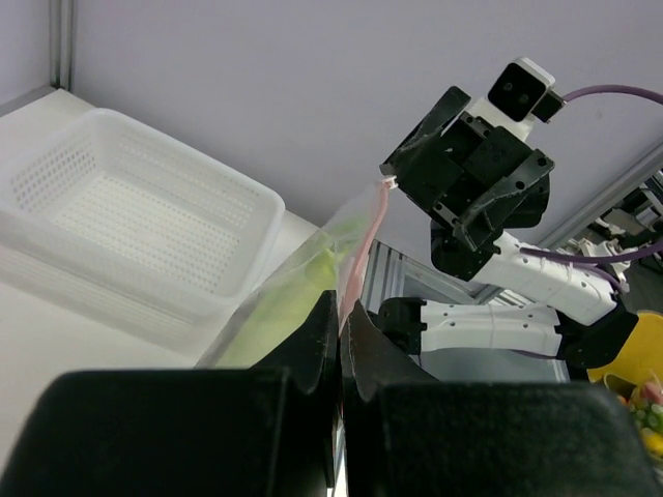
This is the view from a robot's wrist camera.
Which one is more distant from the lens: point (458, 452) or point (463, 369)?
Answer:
point (463, 369)
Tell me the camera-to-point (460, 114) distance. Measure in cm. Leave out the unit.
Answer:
34.7
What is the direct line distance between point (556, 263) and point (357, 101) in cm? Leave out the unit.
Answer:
43.9
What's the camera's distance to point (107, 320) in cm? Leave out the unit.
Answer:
54.9
